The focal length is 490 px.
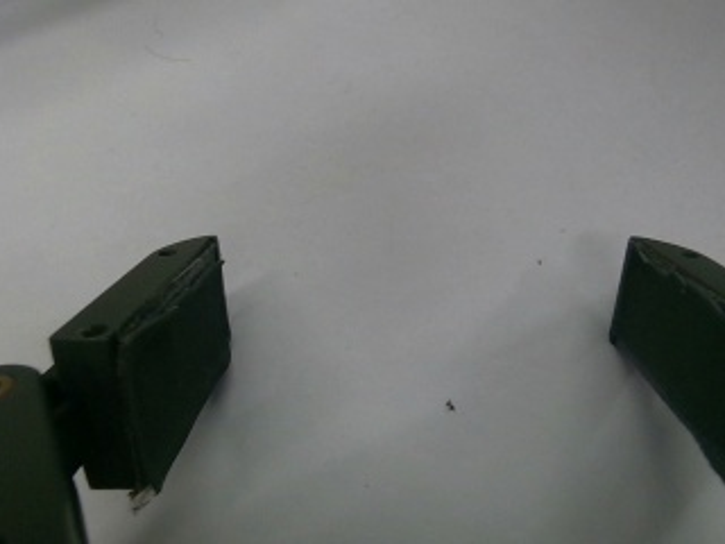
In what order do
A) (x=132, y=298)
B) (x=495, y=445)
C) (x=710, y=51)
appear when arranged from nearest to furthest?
(x=132, y=298) < (x=495, y=445) < (x=710, y=51)

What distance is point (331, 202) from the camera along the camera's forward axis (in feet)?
0.389

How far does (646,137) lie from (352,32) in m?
0.086

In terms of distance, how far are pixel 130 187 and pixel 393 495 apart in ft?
0.306

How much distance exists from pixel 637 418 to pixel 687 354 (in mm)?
30

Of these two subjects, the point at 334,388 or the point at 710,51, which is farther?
the point at 710,51

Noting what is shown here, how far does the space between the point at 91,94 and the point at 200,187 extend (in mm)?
45

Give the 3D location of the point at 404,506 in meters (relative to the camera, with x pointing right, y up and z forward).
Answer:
(0.008, -0.043, 0.090)

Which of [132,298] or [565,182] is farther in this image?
[565,182]

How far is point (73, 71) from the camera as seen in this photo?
0.458ft

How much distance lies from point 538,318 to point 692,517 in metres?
0.046

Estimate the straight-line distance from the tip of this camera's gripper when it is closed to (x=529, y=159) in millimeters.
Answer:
42

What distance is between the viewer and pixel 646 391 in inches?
3.82

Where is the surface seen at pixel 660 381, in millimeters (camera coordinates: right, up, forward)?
(49, -18, 78)

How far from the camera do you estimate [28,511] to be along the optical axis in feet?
0.152

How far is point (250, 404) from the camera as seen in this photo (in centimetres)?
9.9

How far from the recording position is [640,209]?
11.5 cm

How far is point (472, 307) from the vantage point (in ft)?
0.348

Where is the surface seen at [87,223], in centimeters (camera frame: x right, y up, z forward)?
(-6.4, 1.1, 11.9)

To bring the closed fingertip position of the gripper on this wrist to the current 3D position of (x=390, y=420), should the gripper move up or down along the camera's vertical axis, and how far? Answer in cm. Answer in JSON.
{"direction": "down", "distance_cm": 2.7}

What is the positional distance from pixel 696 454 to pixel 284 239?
9.6cm

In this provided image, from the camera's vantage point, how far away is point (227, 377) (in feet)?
0.335

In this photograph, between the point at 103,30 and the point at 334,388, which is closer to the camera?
the point at 334,388

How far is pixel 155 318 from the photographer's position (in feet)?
0.227

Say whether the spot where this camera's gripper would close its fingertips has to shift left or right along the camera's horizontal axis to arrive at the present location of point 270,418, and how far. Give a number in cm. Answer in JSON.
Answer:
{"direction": "left", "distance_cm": 3.4}

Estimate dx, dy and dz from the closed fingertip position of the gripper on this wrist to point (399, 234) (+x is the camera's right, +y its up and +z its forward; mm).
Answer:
(-7, 11, 3)

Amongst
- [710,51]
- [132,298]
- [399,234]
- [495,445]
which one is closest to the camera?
[132,298]
